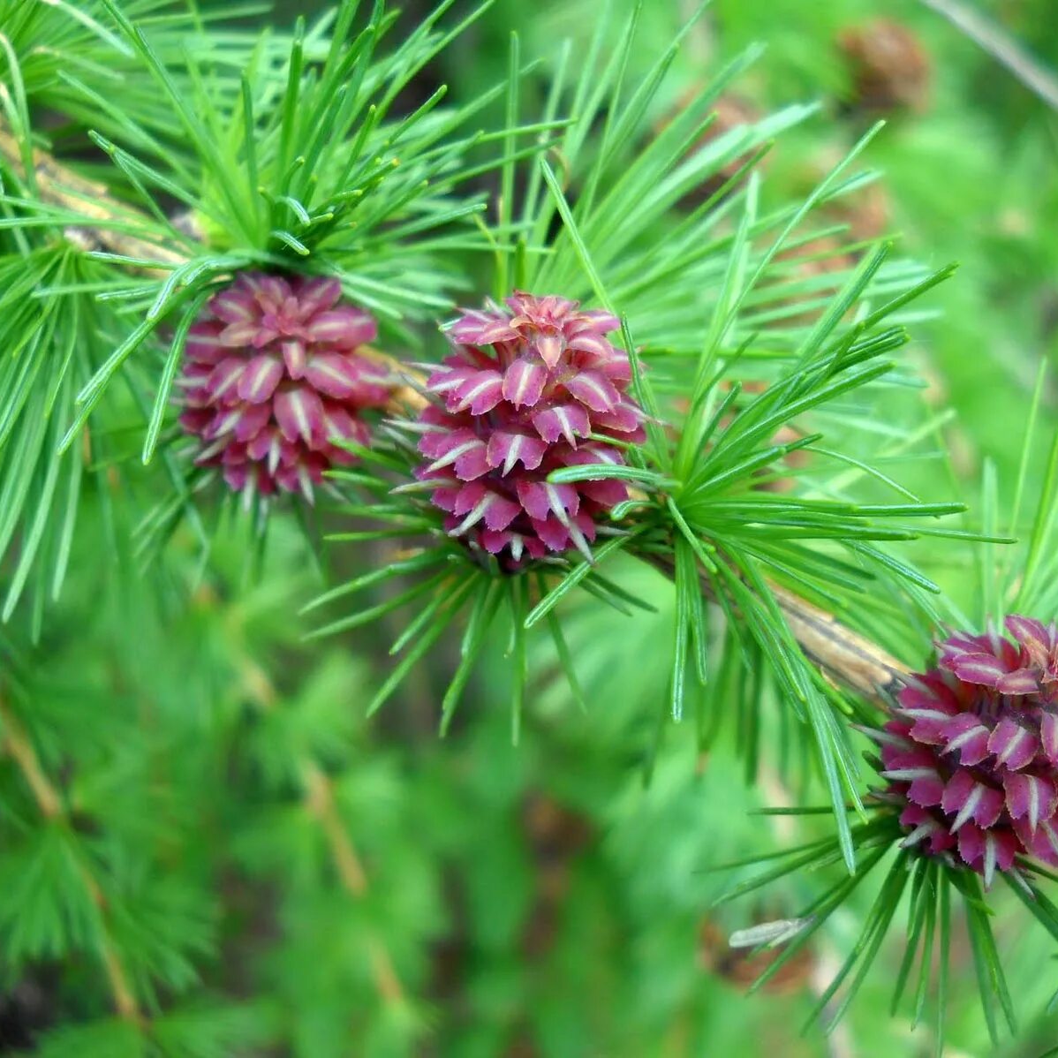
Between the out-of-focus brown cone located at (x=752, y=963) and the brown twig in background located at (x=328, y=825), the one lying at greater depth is the brown twig in background.
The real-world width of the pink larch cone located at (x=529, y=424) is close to 1.7 centimetres.
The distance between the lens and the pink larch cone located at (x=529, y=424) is 11.1 centimetres.
